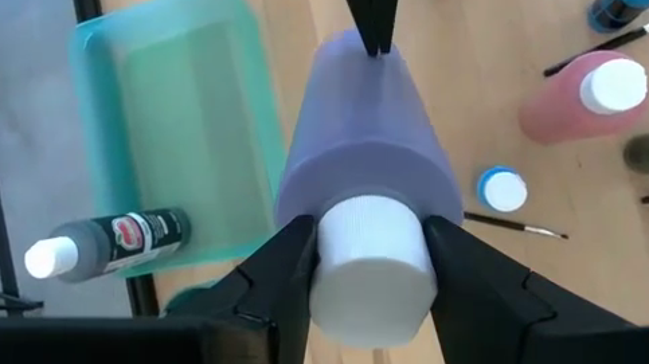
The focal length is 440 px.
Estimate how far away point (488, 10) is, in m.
0.40
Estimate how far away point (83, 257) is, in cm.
33.3
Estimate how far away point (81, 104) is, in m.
0.44
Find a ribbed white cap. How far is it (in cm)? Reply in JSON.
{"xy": [374, 277], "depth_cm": 8.6}
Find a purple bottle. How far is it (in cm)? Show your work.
Pixel: (368, 179)
Edges: (285, 170), (461, 216)
Apparent size = √((461 - 285)² + (216 - 170)²) = 182 px
True size ≈ 4.5 cm
Distance = focal length · true size / apparent size = 440 · 4.5 / 182 = 10.9 cm
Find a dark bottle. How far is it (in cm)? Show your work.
Pixel: (97, 246)
Edges: (103, 218), (111, 270)
Apparent size = √((111 - 103)² + (270 - 218)²) = 53 px
True size ≈ 4.3 cm
Distance = focal length · true size / apparent size = 440 · 4.3 / 53 = 35.7 cm
